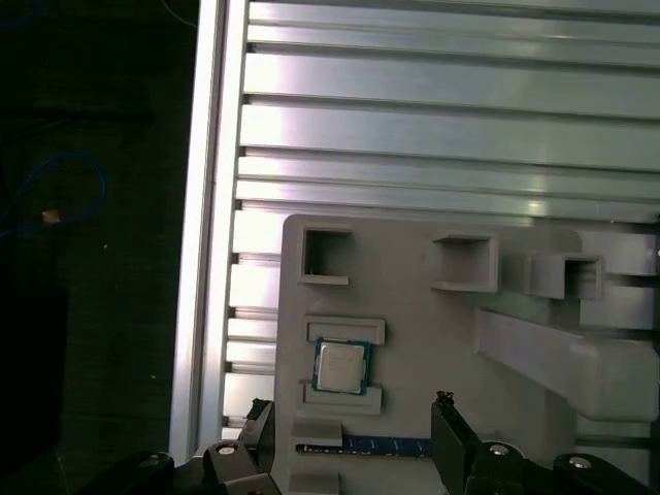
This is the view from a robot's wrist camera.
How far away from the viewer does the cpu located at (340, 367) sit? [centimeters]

27.8 centimeters, roughly.

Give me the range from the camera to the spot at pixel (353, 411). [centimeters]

About 28.1 centimeters.

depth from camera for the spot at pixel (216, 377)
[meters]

Close to 0.299 meters.

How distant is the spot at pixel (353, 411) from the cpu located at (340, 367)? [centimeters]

About 3.3 centimeters, straight-line.

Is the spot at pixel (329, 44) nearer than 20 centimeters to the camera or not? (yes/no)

no

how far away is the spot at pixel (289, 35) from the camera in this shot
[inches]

It's 12.1 inches away.

